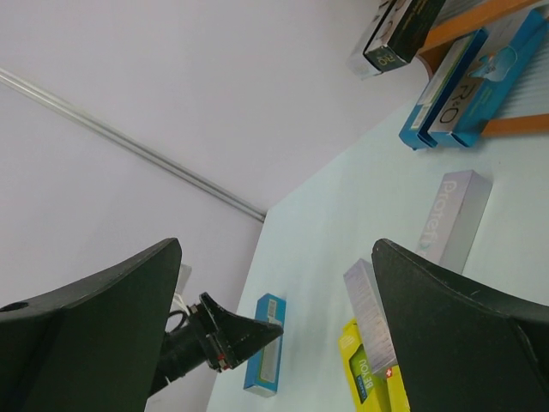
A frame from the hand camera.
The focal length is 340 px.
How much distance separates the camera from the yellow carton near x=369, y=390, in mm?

384

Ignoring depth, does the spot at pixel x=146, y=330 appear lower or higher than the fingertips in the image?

Lower.

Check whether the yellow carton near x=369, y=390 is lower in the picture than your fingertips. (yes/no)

Yes.

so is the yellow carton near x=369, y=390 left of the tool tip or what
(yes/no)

No.

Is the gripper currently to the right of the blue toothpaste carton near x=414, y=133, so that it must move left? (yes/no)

No.

